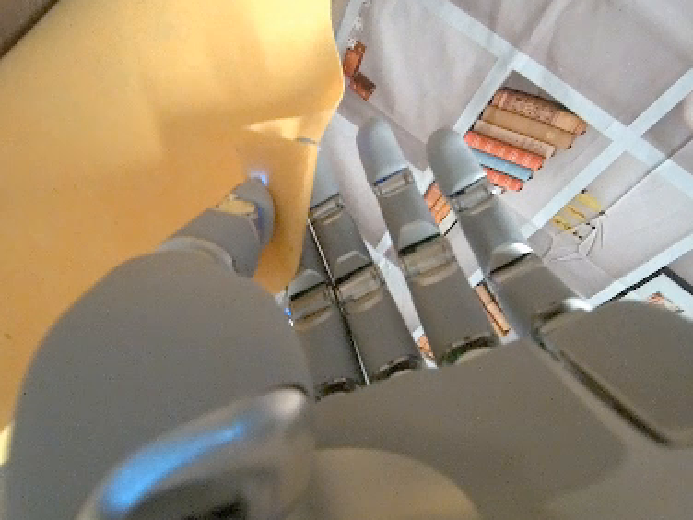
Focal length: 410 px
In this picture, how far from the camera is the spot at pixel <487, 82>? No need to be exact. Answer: Looks like 52 cm.
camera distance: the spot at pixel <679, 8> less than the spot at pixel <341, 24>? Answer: Yep
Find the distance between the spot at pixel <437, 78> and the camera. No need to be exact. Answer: About 54 cm from the camera.
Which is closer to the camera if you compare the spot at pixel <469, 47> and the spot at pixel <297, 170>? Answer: The closer one is the spot at pixel <297, 170>.
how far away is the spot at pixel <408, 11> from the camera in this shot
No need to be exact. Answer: Looks like 51 cm.
